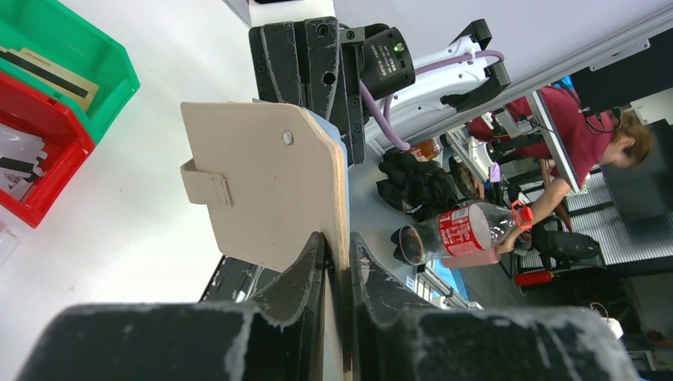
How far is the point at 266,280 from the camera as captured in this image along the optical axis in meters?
0.582

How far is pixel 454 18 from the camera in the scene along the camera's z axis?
28.69 inches

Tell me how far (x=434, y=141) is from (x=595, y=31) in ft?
1.429

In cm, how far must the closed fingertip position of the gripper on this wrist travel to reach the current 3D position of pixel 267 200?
3.9

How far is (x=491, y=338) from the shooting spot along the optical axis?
0.104 ft

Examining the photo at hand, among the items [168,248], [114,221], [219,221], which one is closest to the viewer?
[219,221]

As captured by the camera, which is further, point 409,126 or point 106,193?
point 409,126

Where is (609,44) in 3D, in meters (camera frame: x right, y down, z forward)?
(0.542, -0.300, 0.690)

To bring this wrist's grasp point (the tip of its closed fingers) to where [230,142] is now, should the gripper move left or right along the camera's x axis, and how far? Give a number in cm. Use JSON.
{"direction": "left", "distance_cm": 5.0}

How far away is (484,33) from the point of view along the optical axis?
43.6cm

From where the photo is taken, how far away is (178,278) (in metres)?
0.482

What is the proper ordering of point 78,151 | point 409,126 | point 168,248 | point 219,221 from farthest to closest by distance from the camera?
point 409,126 > point 168,248 > point 78,151 > point 219,221

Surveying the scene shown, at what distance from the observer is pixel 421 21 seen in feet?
2.451

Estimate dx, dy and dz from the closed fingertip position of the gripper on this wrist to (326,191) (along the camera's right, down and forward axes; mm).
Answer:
(-4, -19, -23)

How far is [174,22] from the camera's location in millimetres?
616

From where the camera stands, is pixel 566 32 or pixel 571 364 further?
pixel 566 32

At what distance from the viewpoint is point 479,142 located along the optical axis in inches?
62.05

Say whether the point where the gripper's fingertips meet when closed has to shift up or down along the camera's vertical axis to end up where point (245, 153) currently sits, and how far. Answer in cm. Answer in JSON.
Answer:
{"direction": "up", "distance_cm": 3.6}

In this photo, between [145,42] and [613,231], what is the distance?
15.084ft

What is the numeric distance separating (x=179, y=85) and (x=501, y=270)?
4.042m

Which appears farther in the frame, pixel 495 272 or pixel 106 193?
pixel 495 272

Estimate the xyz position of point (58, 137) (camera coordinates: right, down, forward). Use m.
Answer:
(-0.338, -0.064, 0.404)

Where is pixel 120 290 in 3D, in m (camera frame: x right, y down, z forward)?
(-0.278, 0.123, 0.426)

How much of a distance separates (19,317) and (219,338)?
47.1 centimetres

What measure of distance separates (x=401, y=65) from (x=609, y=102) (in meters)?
0.845

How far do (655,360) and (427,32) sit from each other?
4354 millimetres

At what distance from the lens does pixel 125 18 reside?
0.549 metres
